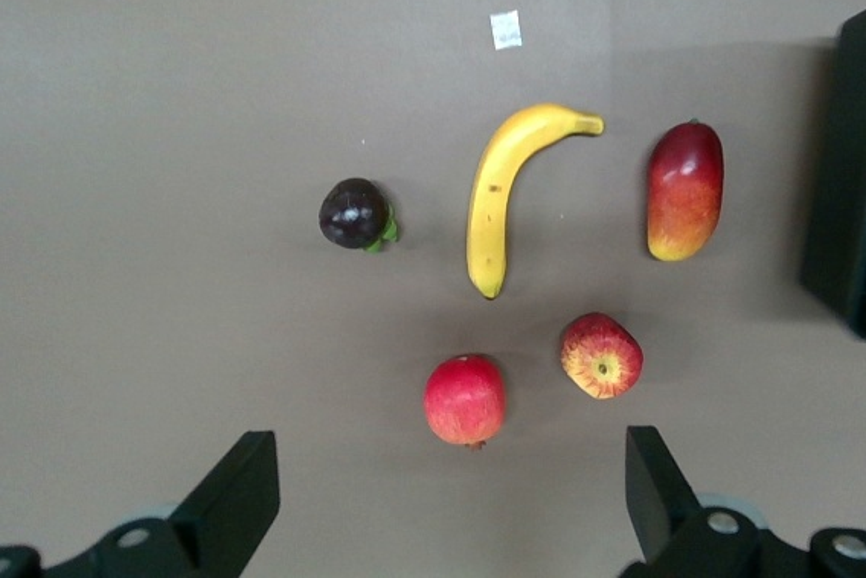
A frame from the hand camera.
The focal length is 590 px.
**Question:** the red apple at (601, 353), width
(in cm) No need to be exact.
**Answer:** Around 7 cm

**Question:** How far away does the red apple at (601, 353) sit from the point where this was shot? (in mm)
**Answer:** Around 508 mm

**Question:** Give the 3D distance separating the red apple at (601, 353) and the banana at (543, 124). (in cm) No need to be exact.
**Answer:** Around 20 cm

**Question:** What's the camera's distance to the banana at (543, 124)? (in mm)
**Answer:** Around 503 mm

